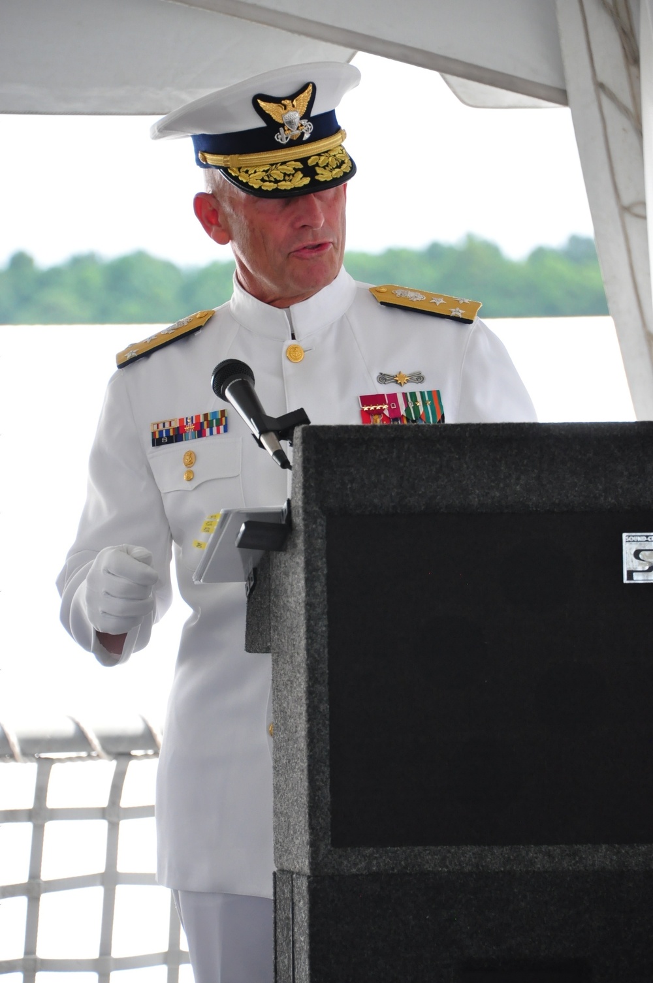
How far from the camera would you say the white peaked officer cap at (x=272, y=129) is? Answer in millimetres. 2383 mm or so.
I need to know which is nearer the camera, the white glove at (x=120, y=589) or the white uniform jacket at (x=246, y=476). The white glove is nearer.
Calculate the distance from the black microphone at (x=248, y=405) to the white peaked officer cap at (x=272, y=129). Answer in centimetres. Estimated: 73.3 cm.
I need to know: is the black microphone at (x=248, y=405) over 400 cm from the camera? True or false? False
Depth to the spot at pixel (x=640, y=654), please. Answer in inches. That's 62.4 in.
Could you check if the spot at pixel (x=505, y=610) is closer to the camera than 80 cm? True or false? False
